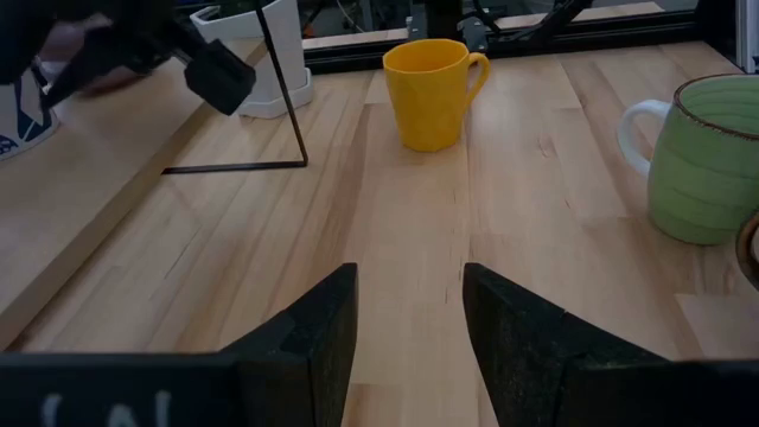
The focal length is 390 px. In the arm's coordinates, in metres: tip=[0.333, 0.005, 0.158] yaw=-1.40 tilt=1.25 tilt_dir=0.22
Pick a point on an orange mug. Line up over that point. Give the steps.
Orange mug: at (429, 90)
Going straight down, the gripper lands: below the image
Gap right in the image: about 0.027 m
Gap up in the image: about 0.300 m
Image right, in the arm's axes = (cos(yaw), sin(yaw)) = (cos(-1.40), sin(-1.40)) = (0.170, -0.985)
Image up, in the arm's axes = (-sin(yaw), cos(yaw)) = (0.985, 0.170)
Move = gap right * image right + gap up * image up = 0.027 * (0.170, -0.985) + 0.300 * (0.985, 0.170) = (0.300, 0.024) m
New position = tip + move = (0.333, 0.005) + (0.300, 0.024) = (0.633, 0.029) m
Distance to move = sqrt(0.300^2 + 0.024^2) = 0.301 m
Lined up to begin with (within 0.02 m)? 0.301 >= 0.02, so no
